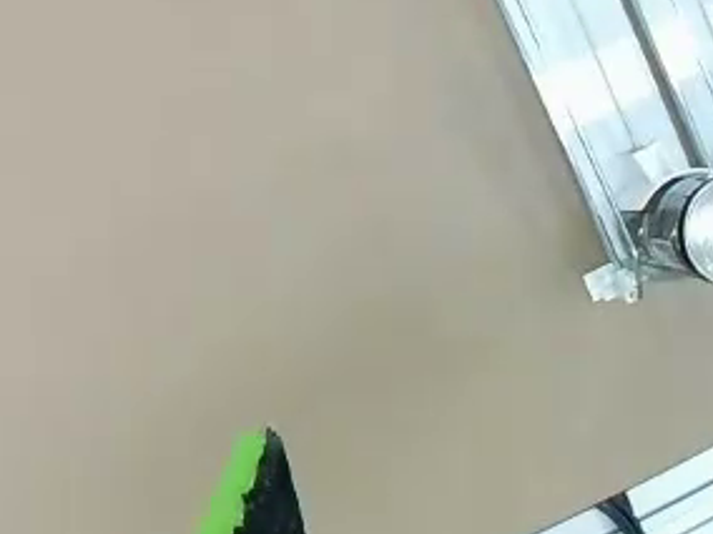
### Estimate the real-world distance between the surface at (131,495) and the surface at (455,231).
Approximately 9.8 inches.

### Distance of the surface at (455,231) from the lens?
Approximately 20.2 inches.

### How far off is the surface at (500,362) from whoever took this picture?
Approximately 20.5 inches.

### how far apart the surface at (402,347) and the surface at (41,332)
Approximately 8.4 inches.

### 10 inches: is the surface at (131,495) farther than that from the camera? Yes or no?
Yes.

